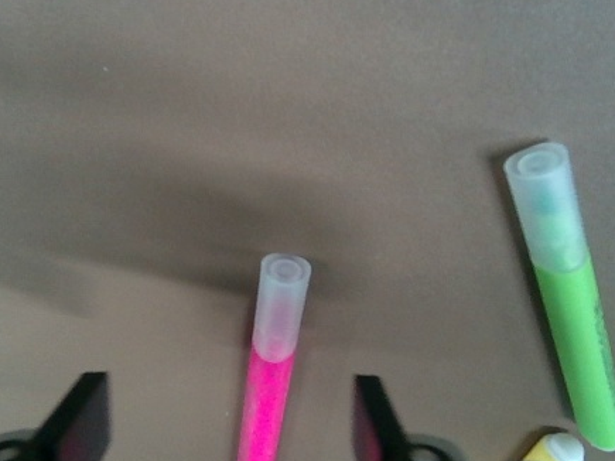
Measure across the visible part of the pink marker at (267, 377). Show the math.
Real size ≈ 1.4 cm
Opposite edges: (248, 375), (288, 380)
Size in pixels = √((288 - 248)² + (380 - 375)²) = 40 px
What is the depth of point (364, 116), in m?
0.142
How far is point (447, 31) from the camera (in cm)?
12.8
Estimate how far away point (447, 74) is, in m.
0.134
